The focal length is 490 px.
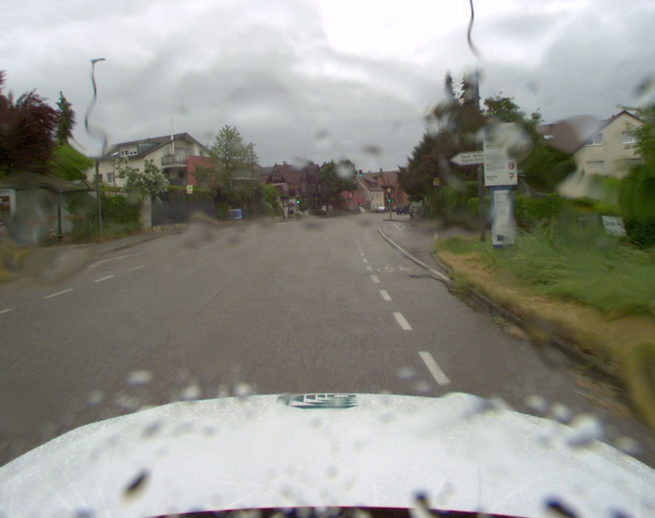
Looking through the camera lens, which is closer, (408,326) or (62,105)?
(408,326)

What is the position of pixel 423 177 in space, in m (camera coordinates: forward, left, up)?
(37.81, -7.32, 6.25)

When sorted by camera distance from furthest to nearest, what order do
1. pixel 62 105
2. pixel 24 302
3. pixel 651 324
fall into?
pixel 62 105 > pixel 24 302 > pixel 651 324

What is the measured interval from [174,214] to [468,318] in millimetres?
31036

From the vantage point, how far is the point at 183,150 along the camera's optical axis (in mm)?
62626

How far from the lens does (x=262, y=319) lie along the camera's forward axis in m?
7.12

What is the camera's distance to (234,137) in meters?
52.4

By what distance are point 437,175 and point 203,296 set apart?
31634 millimetres

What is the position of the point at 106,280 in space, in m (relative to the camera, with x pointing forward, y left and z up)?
(10.82, 4.93, -0.45)

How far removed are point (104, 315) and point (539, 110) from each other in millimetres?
35160

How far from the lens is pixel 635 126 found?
10345 millimetres

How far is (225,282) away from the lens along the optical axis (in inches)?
421

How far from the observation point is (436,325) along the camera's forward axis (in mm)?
6731

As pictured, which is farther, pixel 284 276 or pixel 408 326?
pixel 284 276

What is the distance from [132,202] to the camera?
27.9 meters

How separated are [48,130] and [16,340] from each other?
1604 centimetres

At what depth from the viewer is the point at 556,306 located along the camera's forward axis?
6.44m

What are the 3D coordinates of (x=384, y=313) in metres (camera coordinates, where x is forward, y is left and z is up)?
(7.35, -0.81, -0.76)

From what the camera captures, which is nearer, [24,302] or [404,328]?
[404,328]

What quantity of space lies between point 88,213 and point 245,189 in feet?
94.3

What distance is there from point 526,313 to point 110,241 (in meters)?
20.2

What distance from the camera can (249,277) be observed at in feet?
37.0

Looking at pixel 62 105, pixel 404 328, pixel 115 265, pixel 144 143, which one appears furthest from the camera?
pixel 144 143
